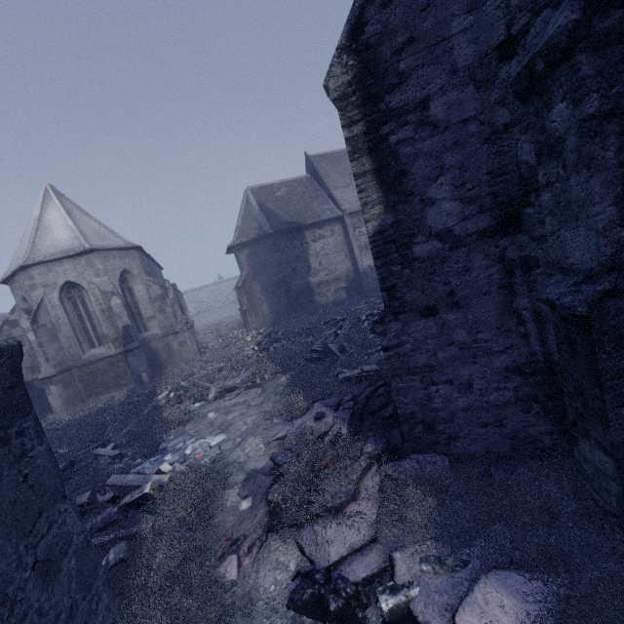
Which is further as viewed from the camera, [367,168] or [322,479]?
[322,479]

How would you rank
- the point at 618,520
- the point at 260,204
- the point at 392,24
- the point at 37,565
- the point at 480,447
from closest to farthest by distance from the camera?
the point at 37,565 < the point at 618,520 < the point at 392,24 < the point at 480,447 < the point at 260,204

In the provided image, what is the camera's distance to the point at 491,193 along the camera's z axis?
315 centimetres

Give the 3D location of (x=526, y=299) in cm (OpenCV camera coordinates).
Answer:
(224, -13, 326)

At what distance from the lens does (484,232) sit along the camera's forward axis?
326 centimetres

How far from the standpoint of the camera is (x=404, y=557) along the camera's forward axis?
2934 millimetres

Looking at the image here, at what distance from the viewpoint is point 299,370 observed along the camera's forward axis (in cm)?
945

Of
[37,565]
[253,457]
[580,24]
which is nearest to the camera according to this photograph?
[580,24]

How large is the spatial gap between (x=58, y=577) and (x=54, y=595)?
12 centimetres

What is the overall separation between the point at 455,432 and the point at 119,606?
398 centimetres

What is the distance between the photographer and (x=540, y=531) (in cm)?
273

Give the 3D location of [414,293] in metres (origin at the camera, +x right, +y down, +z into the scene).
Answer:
(1.18, -0.21, 3.58)

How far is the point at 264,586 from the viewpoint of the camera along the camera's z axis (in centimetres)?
332

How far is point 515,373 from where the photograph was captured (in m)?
3.43

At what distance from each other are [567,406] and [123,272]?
19.3 metres

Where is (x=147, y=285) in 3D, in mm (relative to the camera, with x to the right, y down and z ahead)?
(-9552, -1559, 18141)

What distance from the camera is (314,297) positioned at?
24812 millimetres

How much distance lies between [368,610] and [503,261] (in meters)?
3.53

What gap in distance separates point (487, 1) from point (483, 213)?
178 centimetres

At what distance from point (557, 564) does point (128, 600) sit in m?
4.17

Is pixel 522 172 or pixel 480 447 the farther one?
pixel 480 447

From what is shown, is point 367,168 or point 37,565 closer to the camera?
point 37,565

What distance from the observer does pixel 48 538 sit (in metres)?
2.60
